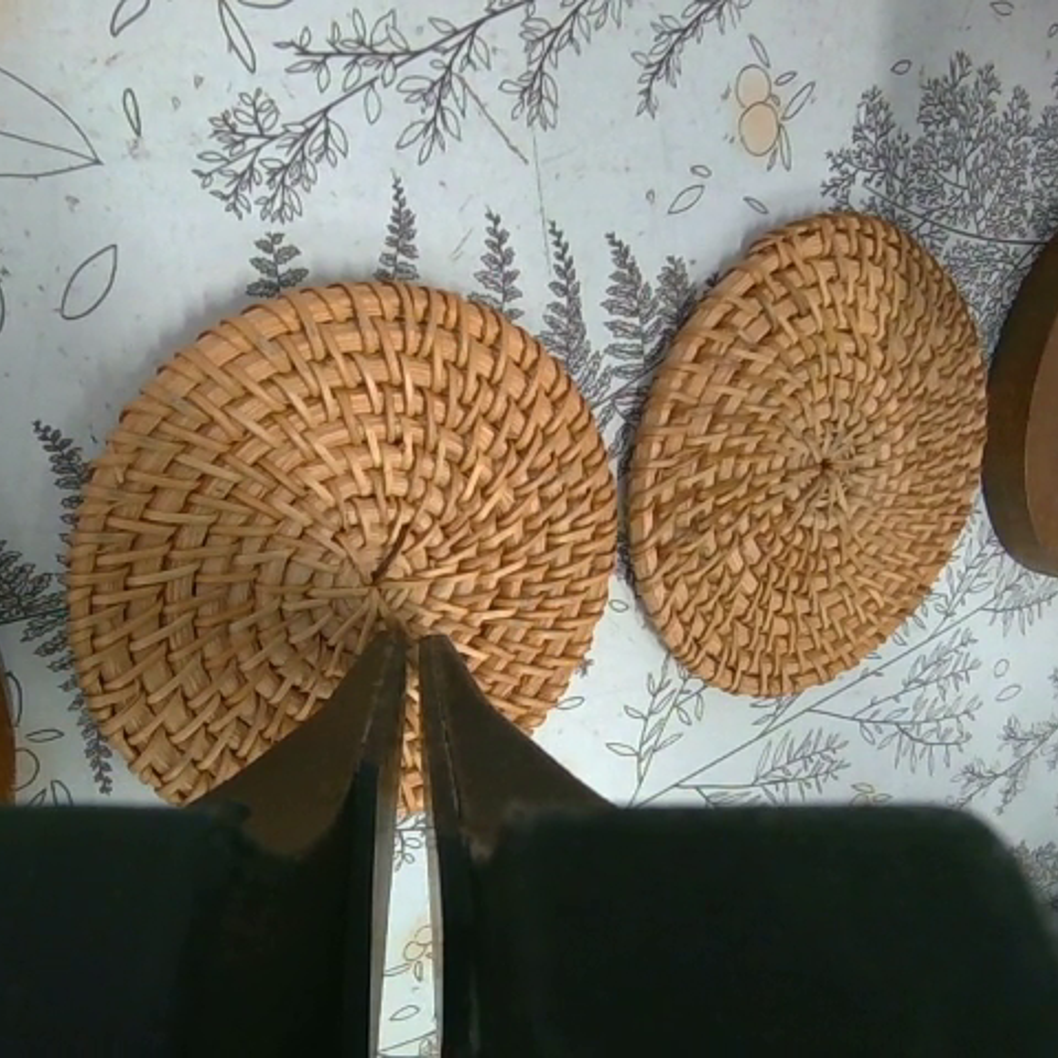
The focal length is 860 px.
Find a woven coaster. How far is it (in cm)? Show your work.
Pixel: (807, 457)
Opposite edges: (699, 674), (914, 244)
Apparent size = sqrt((914 - 699)^2 + (674 - 244)^2) = 481 px
Physical size ≈ 10.4 cm
Depth = focal length * physical size / apparent size = 860 * 10.4 / 481 = 18.6 cm
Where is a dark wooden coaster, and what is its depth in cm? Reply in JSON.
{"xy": [1056, 417], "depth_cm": 21.3}
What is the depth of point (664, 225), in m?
0.161
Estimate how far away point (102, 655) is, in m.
0.129
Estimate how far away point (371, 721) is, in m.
0.102
